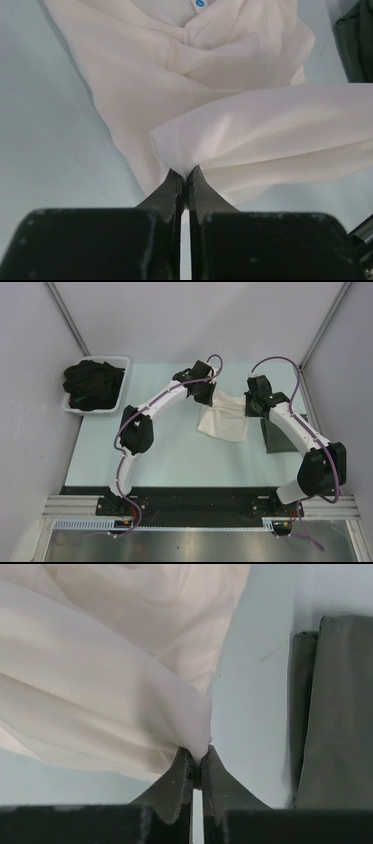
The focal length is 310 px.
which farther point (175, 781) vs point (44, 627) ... Point (44, 627)
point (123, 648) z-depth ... 14.8 cm
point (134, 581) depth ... 25.4 cm
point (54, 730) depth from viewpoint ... 15.3 cm
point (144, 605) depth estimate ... 25.9 cm
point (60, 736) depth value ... 15.3 cm
